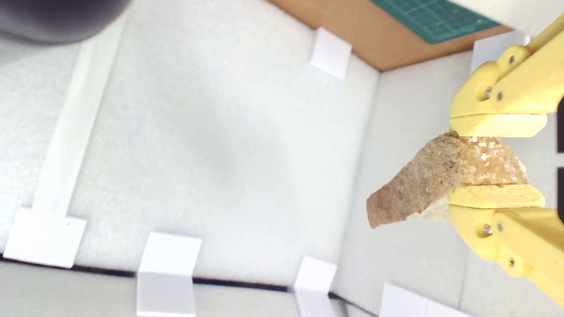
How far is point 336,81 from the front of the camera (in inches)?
22.78

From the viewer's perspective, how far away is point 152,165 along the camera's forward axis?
431 mm

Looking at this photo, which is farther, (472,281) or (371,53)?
(371,53)

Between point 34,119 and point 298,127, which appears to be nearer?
point 34,119

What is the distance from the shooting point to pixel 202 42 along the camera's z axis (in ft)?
1.51

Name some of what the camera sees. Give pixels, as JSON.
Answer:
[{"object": "slice", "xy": [432, 182]}]

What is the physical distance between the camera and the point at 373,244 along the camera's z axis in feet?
1.78

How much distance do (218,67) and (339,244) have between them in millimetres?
366

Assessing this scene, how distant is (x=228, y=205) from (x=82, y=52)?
0.886 ft

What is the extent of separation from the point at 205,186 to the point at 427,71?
0.41 m

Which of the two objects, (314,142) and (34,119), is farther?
(314,142)

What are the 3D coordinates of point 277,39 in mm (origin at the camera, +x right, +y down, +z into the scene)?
(9, -200, 519)

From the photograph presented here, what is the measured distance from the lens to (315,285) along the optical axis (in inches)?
22.13

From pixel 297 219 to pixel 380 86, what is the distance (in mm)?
302

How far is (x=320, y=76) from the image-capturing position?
562 mm

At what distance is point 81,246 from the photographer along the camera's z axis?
39.6 cm

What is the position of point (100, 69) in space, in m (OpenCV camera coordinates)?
(-0.209, -0.117, 0.400)

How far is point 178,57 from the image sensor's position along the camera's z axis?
0.45 metres
